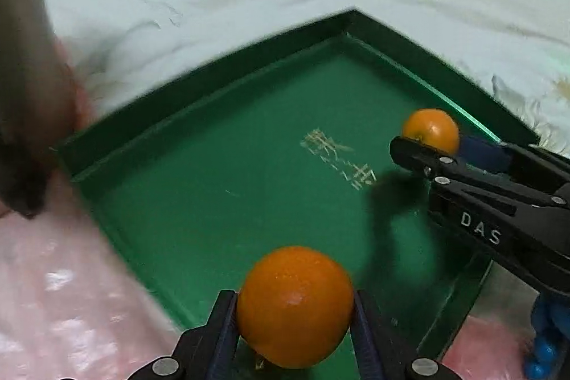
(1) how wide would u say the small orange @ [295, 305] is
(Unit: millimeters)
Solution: 37 millimeters.
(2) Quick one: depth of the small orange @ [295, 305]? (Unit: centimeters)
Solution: 10.2 centimeters.
